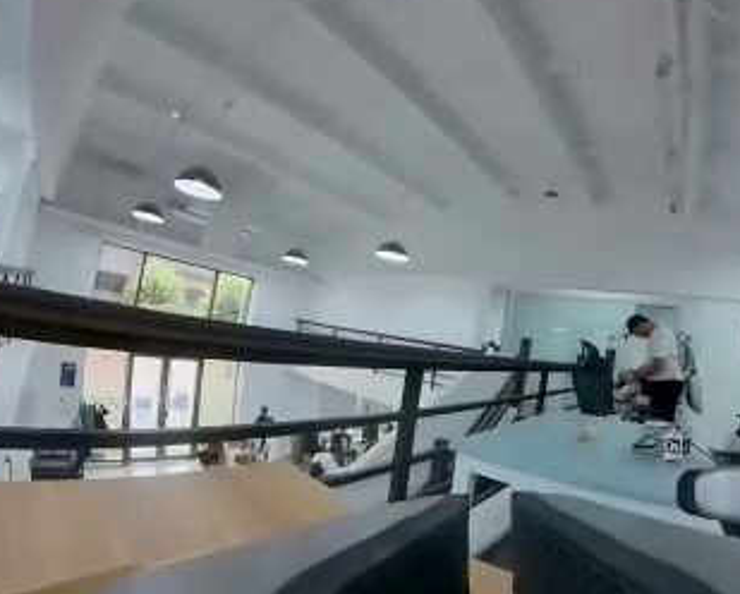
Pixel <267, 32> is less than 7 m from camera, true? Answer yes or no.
yes
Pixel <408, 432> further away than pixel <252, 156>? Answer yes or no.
no
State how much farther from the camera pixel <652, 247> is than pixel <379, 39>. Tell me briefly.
Depth difference is 0.86 m.
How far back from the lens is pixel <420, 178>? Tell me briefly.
Roughly 5.54 m.
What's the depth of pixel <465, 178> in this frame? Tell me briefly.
Somewhere near 5.21 m.
